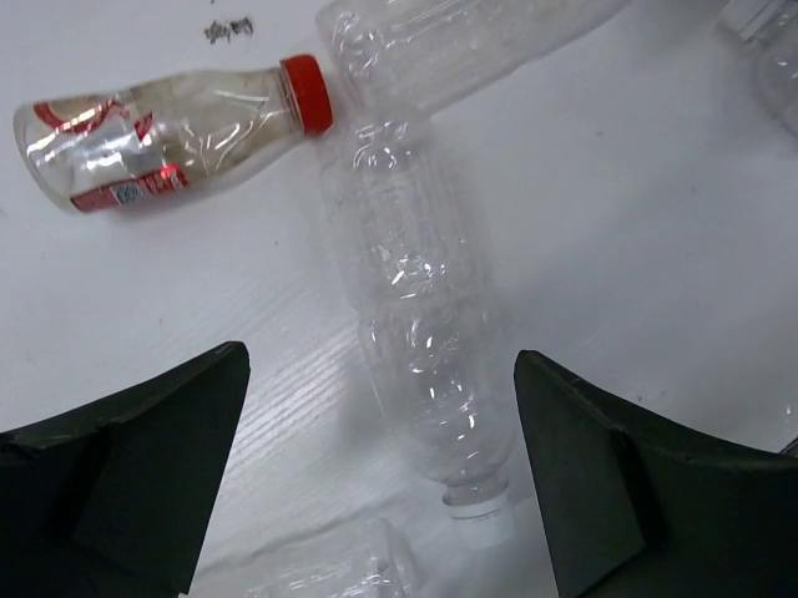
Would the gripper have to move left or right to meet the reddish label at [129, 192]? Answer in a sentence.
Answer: Relative to the gripper, the reddish label at [129, 192] is on the left.
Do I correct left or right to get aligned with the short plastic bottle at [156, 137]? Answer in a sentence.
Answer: With the gripper as reference, the short plastic bottle at [156, 137] sits to the left.
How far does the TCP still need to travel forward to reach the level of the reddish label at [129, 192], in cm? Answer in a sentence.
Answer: Looking down the gripper's axis, the fingertips are behind the reddish label at [129, 192] by 11.8cm.
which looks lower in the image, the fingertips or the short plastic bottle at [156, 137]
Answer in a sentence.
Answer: In the image, the fingertips appear lower than the short plastic bottle at [156, 137].
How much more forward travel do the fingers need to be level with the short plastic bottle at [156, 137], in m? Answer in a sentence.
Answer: Looking down the gripper's axis, the fingertips are behind the short plastic bottle at [156, 137] by 0.132m.
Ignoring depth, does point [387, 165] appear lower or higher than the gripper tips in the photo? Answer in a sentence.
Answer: Point [387, 165] is higher in the photo.
